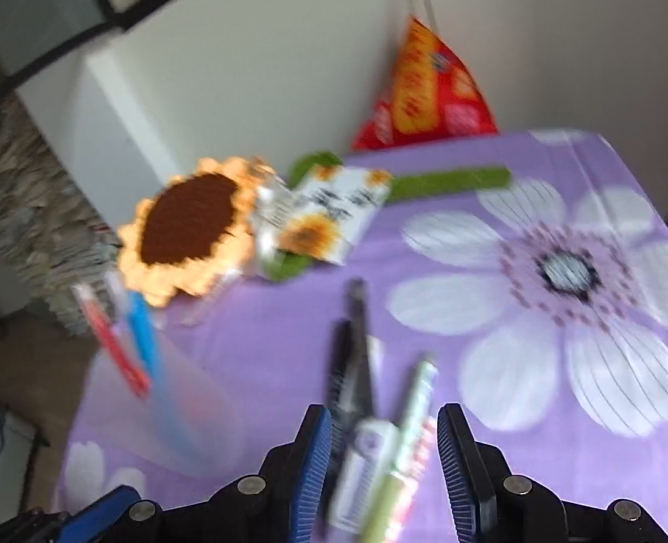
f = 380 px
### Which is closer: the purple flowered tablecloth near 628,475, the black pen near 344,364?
purple flowered tablecloth

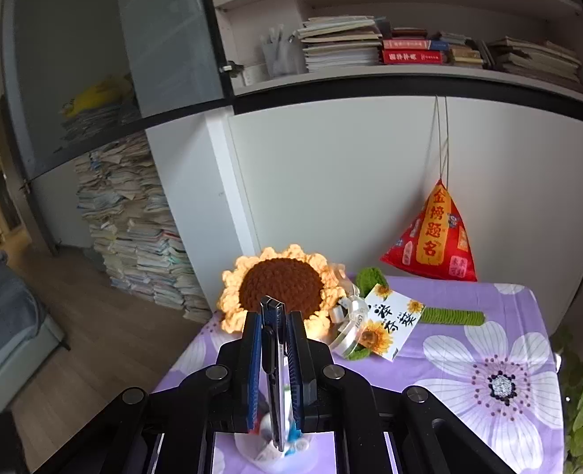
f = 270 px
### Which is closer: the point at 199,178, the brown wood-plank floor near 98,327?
point at 199,178

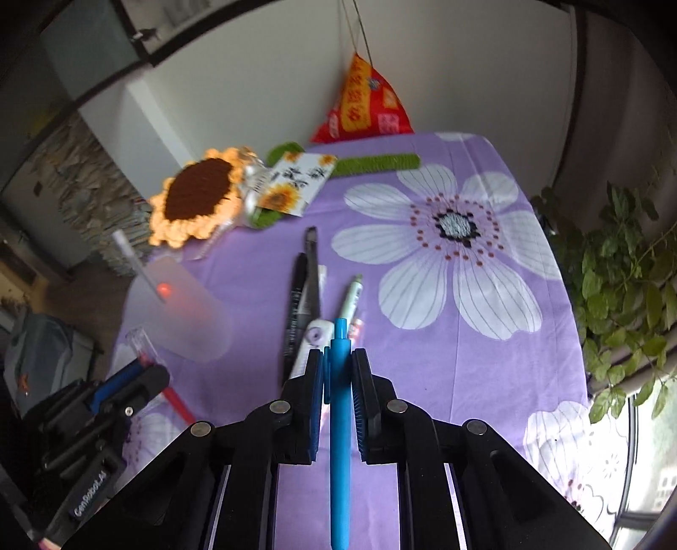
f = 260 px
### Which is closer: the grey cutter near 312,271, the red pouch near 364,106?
grey cutter

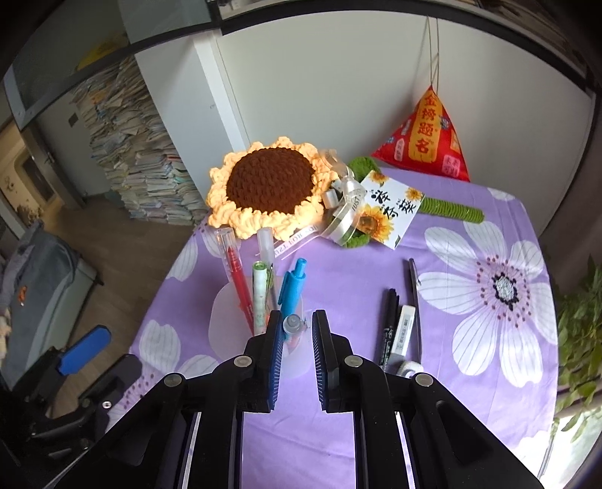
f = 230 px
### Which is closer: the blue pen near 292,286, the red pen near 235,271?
blue pen

